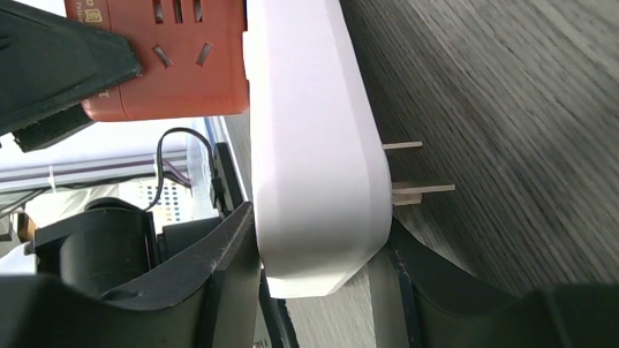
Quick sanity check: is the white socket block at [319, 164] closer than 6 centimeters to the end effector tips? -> yes
